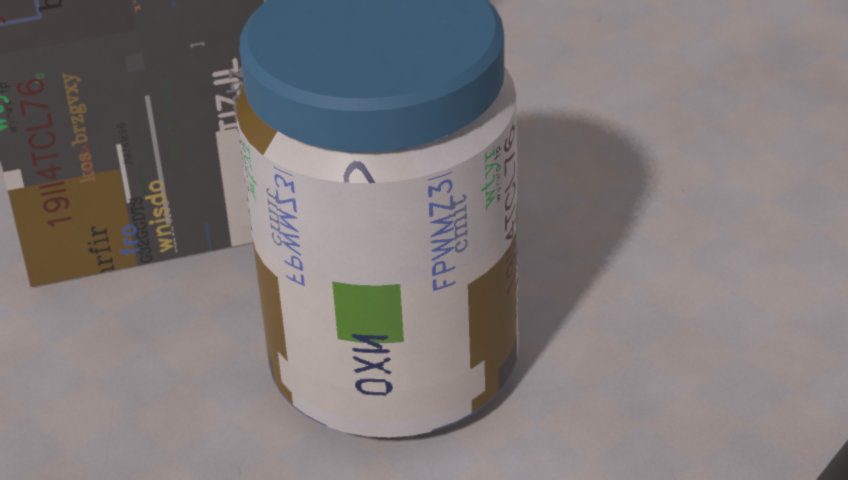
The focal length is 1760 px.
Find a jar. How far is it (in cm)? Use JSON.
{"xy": [382, 207], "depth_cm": 40.3}
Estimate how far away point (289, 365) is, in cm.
45.0
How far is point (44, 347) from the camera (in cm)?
49.1
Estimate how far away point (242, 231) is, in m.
0.518
